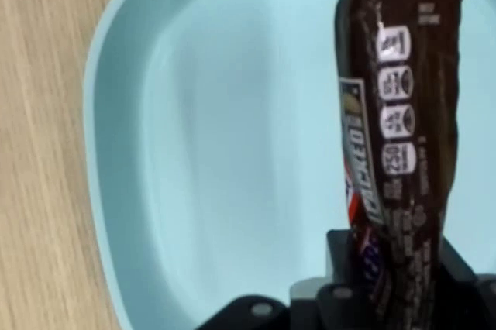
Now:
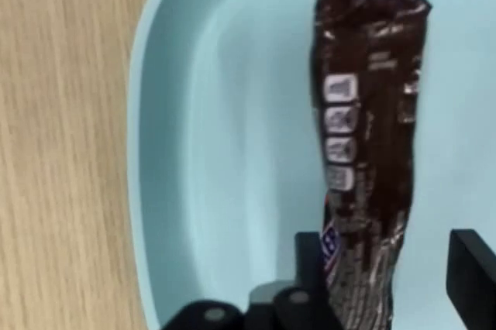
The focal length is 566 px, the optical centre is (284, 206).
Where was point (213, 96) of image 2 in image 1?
[166, 113]
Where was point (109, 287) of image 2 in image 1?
[87, 290]
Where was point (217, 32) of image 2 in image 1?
[164, 56]
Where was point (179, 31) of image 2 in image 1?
[128, 59]
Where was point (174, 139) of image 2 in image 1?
[133, 154]
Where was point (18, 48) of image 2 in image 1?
out of view
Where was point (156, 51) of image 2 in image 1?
[107, 79]
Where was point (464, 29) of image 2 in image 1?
hidden
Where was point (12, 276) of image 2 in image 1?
out of view
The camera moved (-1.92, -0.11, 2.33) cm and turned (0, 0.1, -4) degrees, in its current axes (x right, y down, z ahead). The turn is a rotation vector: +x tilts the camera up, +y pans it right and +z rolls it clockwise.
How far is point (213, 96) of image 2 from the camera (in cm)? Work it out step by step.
In image 1: (166, 113)
Lens distortion: small
Without the rotation = (166, 113) rotated by (0, -0.1, 4) degrees = (172, 105)
Disparity in x = 172 - 213 = -41 px
Pixels from centre = 172 - 284 = -112 px
Depth = (focal length · move right - pixels from centre · move ahead) / disparity = (566 · (-1.92) - (-112) · 2.33) / (-41) = (-1086.72 - (-260.96)) / (-41) = -825.76 / (-41) = 20.1 cm
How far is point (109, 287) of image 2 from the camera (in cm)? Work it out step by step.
In image 1: (87, 290)
Lens distortion: small
Without the rotation = (87, 290) rotated by (0, -0.1, 4) degrees = (81, 276)
Disparity in x = 81 - 109 = -28 px
Pixels from centre = 81 - 284 = -203 px
Depth = (focal length · move right - pixels from centre · move ahead) / disparity = (566 · (-1.92) - (-203) · 2.33) / (-28) = (-1086.72 - (-472.99)) / (-28) = -613.73 / (-28) = 21.9 cm
